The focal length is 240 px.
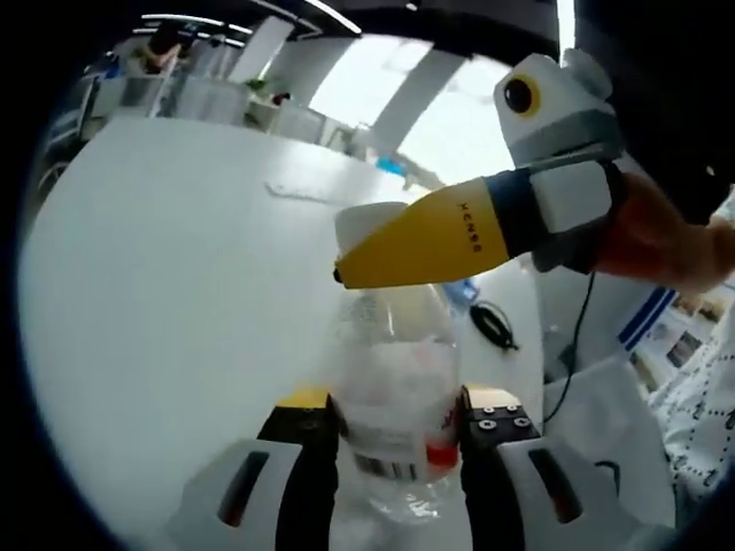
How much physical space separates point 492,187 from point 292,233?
30.5 cm

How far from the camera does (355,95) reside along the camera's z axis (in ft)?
9.438

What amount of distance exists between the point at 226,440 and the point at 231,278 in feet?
0.491

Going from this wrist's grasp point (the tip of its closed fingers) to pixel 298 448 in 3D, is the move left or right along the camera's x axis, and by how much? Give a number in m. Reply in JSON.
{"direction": "left", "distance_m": 0.027}

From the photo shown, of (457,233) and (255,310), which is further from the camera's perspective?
(255,310)

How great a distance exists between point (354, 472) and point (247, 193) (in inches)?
15.59

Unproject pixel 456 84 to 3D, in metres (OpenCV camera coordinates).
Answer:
(0.807, -2.429, 2.165)

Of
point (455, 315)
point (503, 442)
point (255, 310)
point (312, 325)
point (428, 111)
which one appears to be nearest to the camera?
point (503, 442)

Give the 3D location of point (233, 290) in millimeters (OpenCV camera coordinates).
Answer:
(-143, 7, 189)

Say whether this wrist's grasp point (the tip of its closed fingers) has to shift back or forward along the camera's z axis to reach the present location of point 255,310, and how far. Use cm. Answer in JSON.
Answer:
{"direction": "forward", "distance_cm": 6.7}

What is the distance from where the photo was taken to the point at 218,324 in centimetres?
15.7

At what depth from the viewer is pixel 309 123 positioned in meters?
1.322

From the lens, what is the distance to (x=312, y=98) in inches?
128.05

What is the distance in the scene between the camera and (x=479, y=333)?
399 millimetres

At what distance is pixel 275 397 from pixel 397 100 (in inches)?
137.70

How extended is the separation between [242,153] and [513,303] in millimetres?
867

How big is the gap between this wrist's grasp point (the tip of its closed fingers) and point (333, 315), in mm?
134

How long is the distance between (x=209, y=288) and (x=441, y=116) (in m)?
3.062

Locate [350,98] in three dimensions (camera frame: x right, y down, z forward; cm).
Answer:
(-61.0, -284.3, 292.4)

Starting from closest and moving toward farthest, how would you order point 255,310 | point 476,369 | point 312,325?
point 255,310
point 312,325
point 476,369

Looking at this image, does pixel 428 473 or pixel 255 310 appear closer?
pixel 428 473

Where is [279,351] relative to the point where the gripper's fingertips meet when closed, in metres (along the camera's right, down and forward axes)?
(-0.087, 0.005, 0.052)

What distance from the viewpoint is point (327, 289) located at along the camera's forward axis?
27.0 cm

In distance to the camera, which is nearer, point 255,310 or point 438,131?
point 255,310

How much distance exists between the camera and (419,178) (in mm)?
2642

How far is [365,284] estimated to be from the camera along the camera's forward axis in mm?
78

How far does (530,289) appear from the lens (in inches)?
43.56
